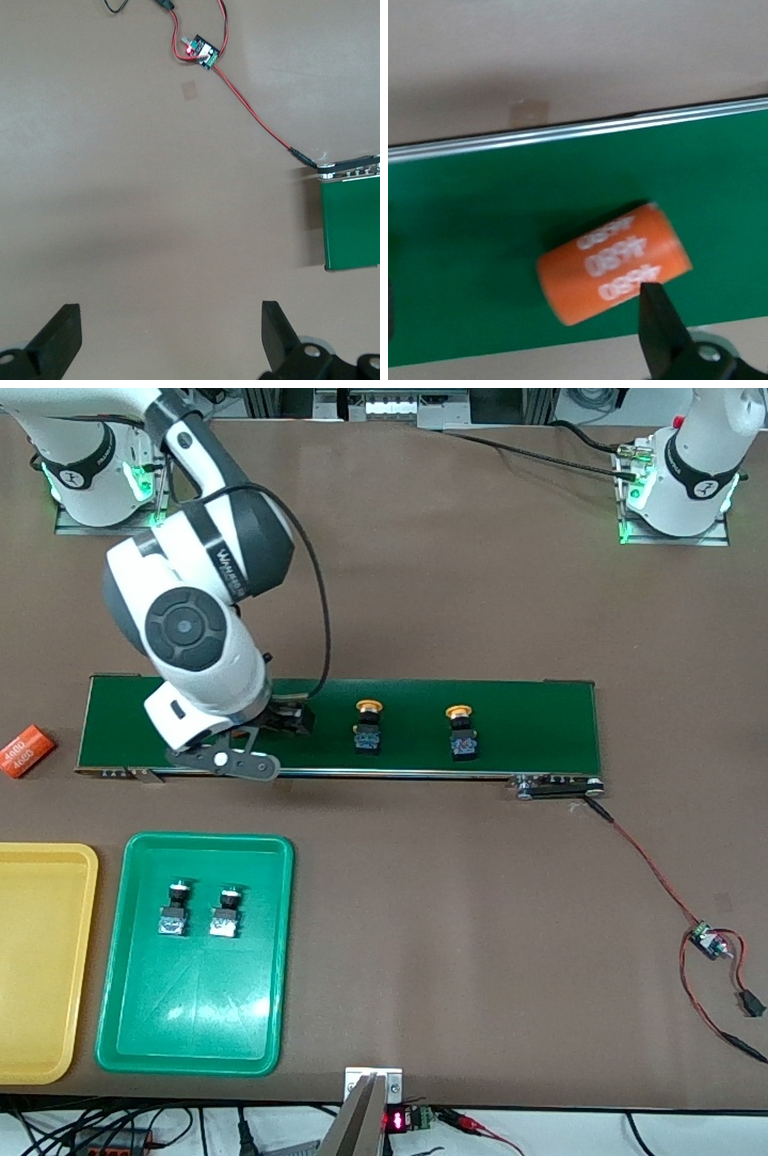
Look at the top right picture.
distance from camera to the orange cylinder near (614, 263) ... 0.23 metres
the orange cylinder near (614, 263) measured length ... 0.08 metres
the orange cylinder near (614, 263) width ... 0.04 metres
